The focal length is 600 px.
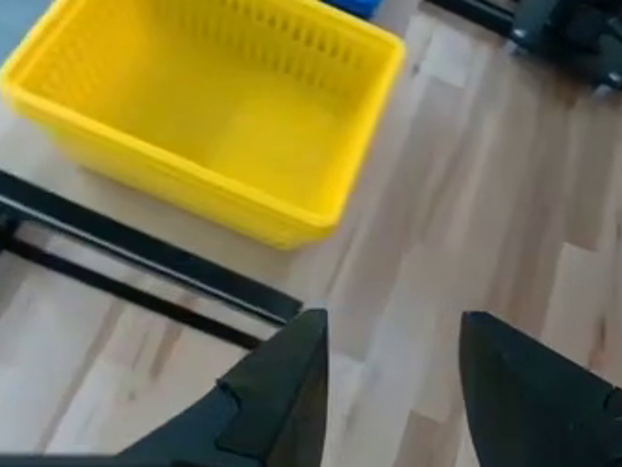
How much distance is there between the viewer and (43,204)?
28.0 cm

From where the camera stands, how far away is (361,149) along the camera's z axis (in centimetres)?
27.6

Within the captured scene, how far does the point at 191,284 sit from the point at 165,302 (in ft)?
0.558

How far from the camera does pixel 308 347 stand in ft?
0.285

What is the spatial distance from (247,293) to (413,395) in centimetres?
22.6

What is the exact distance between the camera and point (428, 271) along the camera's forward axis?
0.496 meters

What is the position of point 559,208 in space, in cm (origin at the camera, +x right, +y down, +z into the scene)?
(23.2, -2.3, 54.3)

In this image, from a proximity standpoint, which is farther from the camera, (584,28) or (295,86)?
(584,28)

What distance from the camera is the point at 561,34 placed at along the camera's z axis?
59.1cm

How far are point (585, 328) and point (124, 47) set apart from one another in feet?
1.369

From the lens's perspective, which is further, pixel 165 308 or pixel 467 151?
pixel 467 151

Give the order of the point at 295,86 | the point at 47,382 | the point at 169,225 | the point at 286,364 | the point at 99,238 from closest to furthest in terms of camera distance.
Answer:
the point at 286,364 < the point at 99,238 < the point at 169,225 < the point at 295,86 < the point at 47,382

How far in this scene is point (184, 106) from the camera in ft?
1.106

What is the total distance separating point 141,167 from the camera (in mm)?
281

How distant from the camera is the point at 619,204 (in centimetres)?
55.6

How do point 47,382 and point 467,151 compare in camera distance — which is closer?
point 47,382

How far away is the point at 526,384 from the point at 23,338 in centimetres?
42.0

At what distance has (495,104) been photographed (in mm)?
579

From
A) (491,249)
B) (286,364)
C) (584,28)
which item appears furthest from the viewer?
(584,28)

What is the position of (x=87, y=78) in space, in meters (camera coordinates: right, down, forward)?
(-0.114, -0.080, 0.317)

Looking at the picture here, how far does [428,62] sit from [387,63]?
1.001 ft

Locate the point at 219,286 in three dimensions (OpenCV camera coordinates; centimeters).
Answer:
(-4.2, 2.4, 28.0)

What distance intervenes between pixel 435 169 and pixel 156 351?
0.283m
